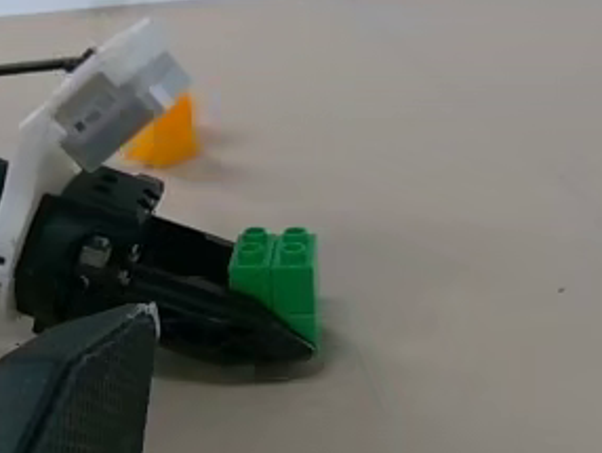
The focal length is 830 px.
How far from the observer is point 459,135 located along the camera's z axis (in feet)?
1.592

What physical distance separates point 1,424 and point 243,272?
0.232 m

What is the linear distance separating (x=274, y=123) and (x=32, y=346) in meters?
0.424

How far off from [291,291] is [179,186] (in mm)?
148

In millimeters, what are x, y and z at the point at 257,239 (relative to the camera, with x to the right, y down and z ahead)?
(-16, 5, 316)

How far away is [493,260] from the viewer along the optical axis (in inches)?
14.59

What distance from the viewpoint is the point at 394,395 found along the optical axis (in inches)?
11.55

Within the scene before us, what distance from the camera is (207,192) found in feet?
1.406

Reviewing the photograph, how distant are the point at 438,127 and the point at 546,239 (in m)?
0.133

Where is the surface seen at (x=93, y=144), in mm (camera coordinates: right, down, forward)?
(-67, -27, 278)

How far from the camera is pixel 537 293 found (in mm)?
346

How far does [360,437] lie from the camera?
0.905 ft

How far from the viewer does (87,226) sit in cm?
28.3

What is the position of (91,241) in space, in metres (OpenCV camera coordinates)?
(-0.069, 0.005, 0.283)

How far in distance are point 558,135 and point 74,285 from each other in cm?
31.2

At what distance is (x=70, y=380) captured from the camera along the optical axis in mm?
76

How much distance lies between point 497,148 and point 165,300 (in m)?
0.249

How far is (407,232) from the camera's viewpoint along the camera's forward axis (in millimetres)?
390
